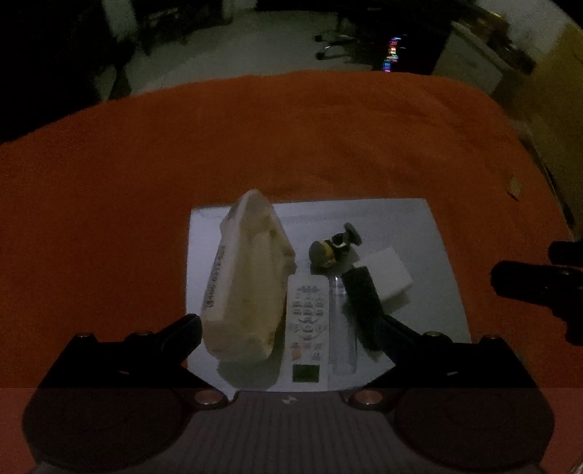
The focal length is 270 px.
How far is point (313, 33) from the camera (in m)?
1.595
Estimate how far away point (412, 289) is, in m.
0.334
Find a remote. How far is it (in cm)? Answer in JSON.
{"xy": [304, 364], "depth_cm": 26.8}
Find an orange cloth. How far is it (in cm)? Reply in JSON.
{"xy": [100, 191], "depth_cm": 40.2}
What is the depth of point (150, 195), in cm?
40.1
